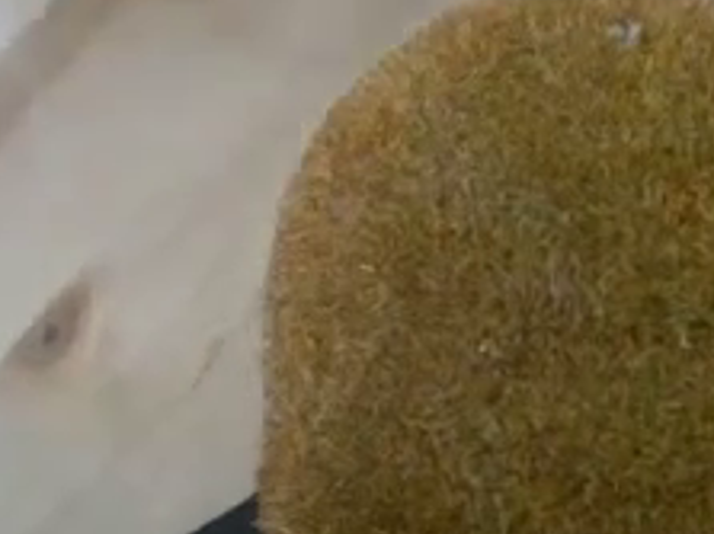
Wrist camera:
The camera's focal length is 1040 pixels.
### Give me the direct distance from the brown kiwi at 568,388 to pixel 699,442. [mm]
Around 10 millimeters

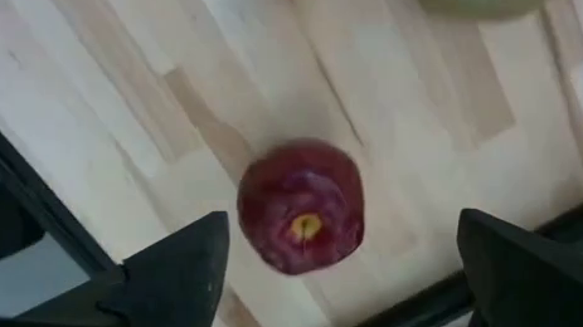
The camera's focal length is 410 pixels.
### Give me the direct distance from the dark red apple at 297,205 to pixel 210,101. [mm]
Around 96 millimeters

